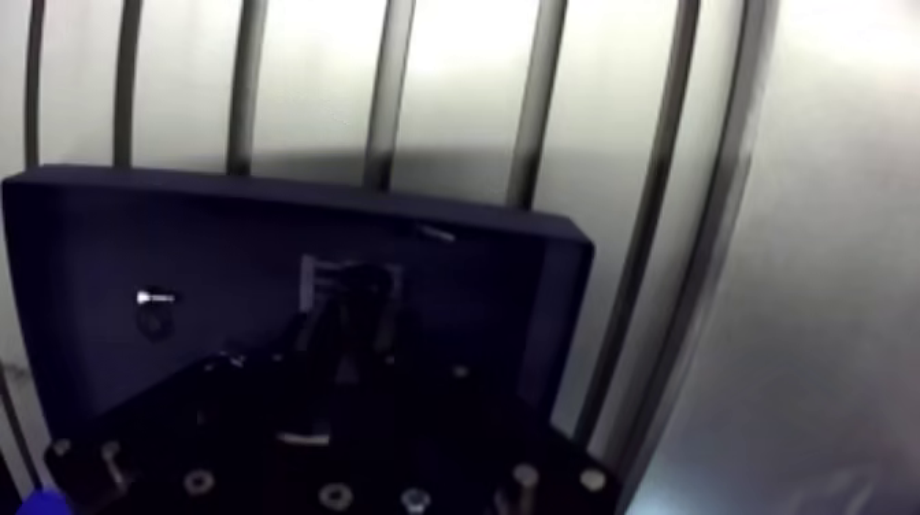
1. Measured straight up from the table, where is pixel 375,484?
3.9 in
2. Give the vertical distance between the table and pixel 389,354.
1.7 in
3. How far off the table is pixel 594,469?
3.7 in
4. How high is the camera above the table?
6.6 in
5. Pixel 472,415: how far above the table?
2.7 in
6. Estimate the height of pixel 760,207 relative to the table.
0.0 in
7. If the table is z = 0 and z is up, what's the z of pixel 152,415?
3.0 in
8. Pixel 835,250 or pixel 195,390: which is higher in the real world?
pixel 195,390
